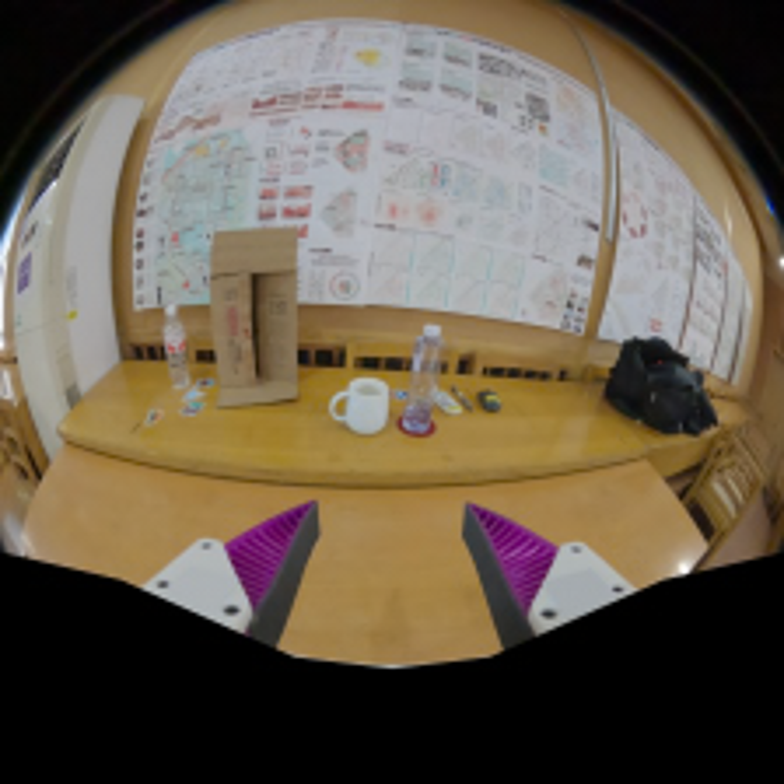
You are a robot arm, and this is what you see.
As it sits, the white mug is 14.3 cm tall.
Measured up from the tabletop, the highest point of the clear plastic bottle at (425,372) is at 27.3 cm.
